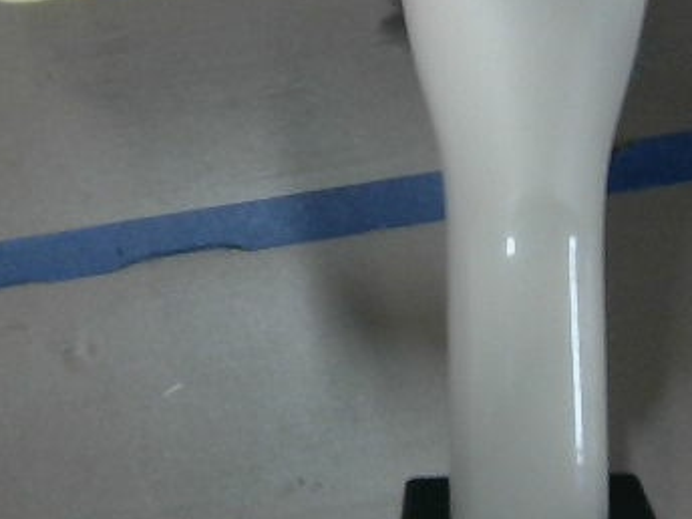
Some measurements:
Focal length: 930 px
> Check whether the distance from the camera to the spot at <240, 411> is below 10 inches.
Options: No | Yes
Yes
> How far is the spot at <320, 286> from me, looking through this camera?
Options: 7.5 inches | 4.5 inches
7.5 inches
> Is the camera more than 20 inches away from the spot at <115, 497>?
Options: No | Yes
No
> How far is the spot at <214, 513> to the spot at <240, 411>?
Options: 0.2 inches | 0.9 inches | 0.4 inches
0.9 inches
> From this vantage point, how far off is the spot at <391, 11>?
Options: 18.4 inches | 7.0 inches | 11.3 inches | 4.3 inches
7.0 inches
> Depth estimate for the spot at <13, 200>, please.
Options: 69.2 inches | 15.9 inches | 33.2 inches | 7.6 inches
7.6 inches
